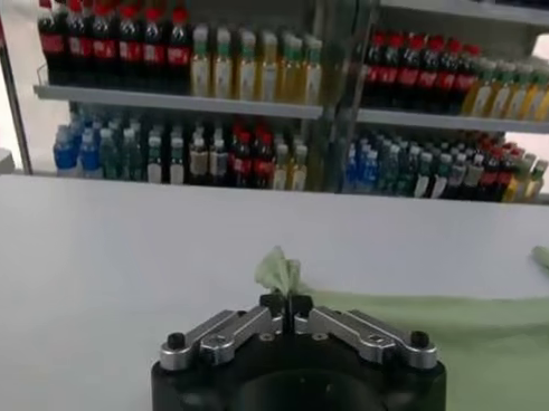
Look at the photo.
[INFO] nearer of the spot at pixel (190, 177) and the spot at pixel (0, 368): spot at pixel (0, 368)
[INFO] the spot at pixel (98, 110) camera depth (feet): 4.5
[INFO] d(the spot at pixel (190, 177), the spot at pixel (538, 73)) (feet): 4.2
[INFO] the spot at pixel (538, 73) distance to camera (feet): 4.4
